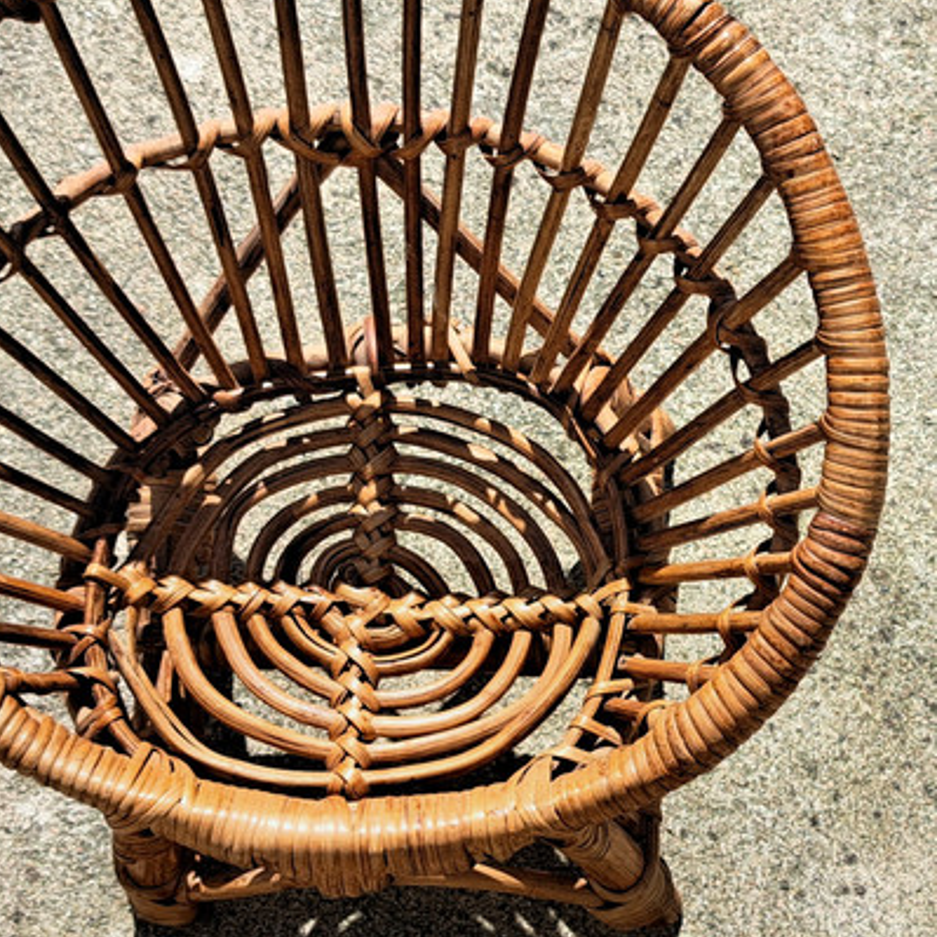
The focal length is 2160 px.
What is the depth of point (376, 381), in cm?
106.4
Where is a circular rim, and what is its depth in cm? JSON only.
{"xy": [163, 778], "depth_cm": 87.8}
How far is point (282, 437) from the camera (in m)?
1.093
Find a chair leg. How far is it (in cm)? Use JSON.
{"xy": [628, 874], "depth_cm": 97.8}
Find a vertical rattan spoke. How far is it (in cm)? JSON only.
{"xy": [409, 139], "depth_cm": 97.0}
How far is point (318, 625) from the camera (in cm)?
104.1
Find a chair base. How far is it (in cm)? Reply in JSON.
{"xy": [588, 881], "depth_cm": 99.4}
